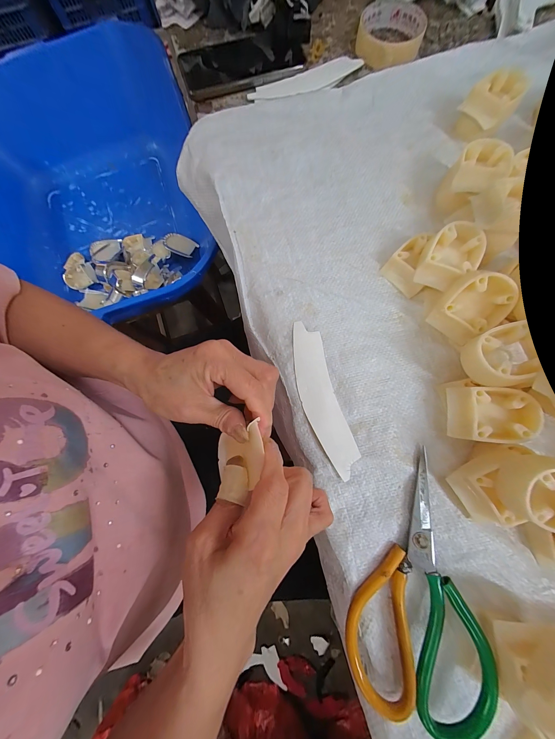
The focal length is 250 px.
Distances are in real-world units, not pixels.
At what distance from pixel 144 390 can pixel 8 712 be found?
163mm

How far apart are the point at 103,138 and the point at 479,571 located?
1028 millimetres

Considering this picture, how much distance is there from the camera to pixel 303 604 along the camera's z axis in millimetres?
830

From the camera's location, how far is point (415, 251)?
271 millimetres

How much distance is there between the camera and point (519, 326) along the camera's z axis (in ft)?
0.67

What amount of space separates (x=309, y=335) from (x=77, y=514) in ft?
0.77

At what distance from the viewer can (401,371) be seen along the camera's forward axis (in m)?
0.25

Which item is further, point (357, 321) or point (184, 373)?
point (357, 321)

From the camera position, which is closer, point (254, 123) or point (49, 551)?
point (49, 551)

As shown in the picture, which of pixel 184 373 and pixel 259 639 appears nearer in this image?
pixel 184 373

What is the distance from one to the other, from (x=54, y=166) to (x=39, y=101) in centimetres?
11.7

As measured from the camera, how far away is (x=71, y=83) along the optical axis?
543 mm

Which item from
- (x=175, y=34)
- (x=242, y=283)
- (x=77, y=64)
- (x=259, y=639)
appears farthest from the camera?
(x=259, y=639)

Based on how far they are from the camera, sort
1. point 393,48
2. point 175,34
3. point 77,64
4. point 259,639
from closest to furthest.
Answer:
point 393,48 < point 175,34 < point 77,64 < point 259,639

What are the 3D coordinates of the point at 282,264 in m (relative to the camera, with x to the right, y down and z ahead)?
(0.005, -0.117, 0.276)

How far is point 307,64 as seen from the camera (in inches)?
13.52

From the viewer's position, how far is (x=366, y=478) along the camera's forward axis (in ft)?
0.77

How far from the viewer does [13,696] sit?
119 mm

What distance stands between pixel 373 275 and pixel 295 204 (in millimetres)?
126

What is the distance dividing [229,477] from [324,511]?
0.08 m

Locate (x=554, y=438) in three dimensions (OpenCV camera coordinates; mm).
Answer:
(263, 66, 237)

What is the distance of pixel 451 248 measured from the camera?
0.25m

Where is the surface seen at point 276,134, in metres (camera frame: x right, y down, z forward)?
(-0.002, -0.292, 0.309)
